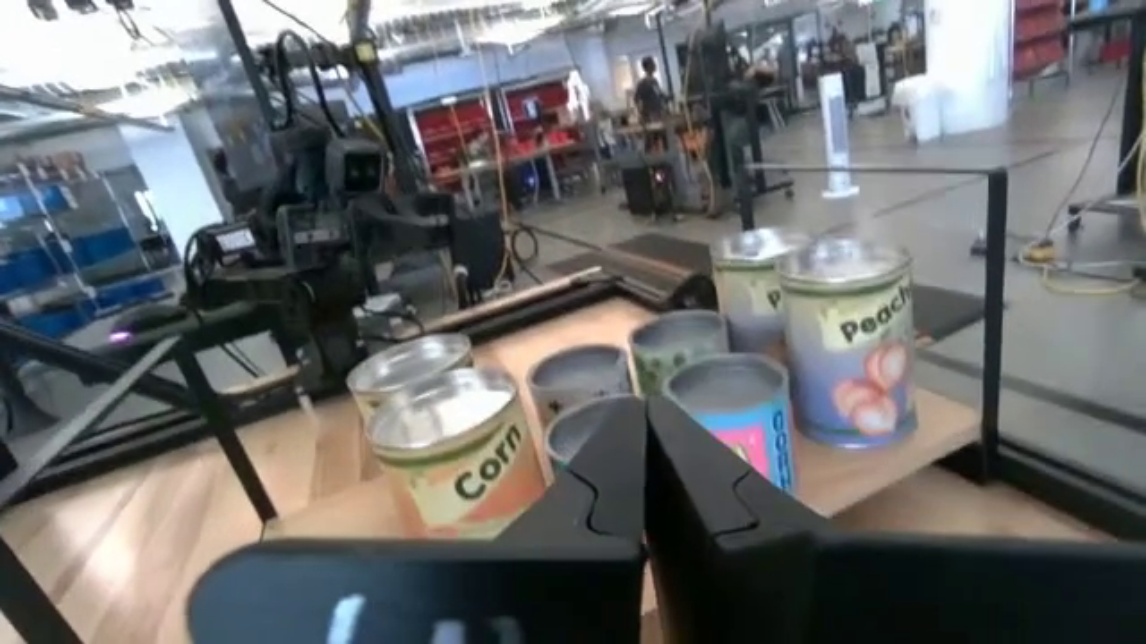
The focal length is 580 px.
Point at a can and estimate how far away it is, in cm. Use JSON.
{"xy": [846, 276], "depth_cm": 29.1}
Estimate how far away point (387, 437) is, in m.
0.242
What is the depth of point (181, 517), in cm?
51.4
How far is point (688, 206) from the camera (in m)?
5.463
